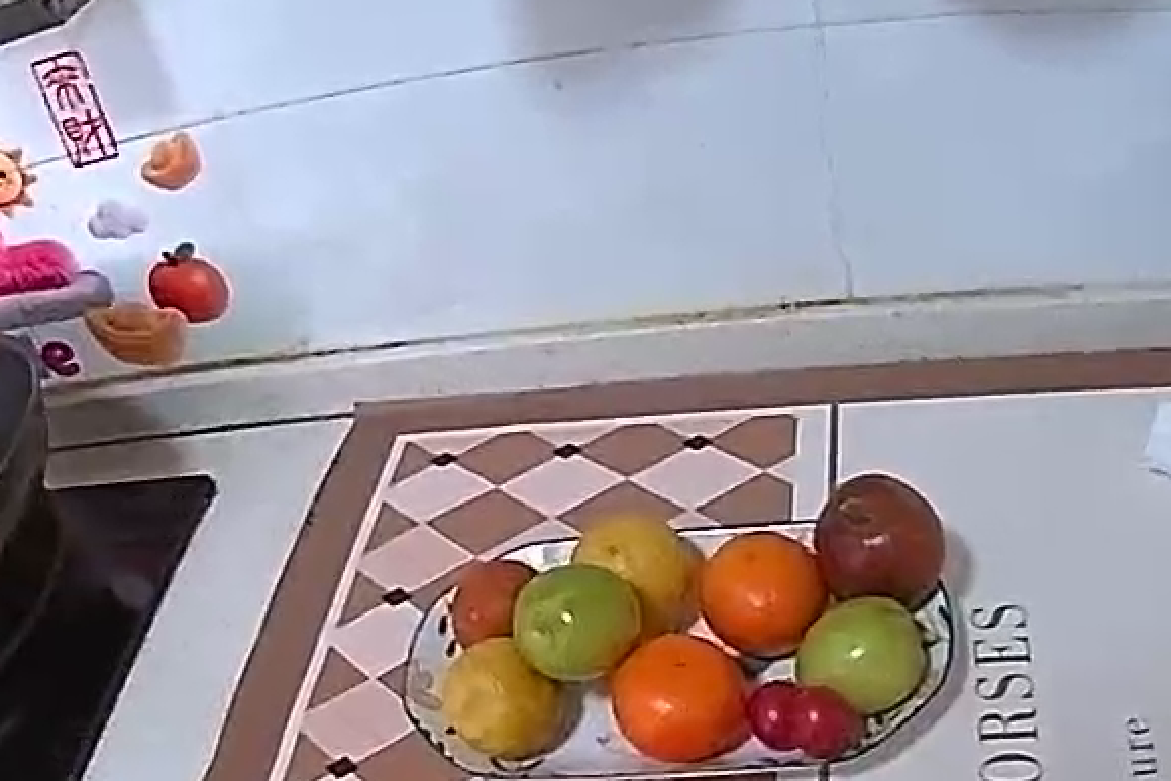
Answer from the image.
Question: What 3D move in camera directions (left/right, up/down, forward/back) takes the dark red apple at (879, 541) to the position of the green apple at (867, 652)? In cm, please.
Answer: 0.8 left, 5.1 down, 2.2 back

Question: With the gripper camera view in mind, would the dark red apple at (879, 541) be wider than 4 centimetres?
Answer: yes

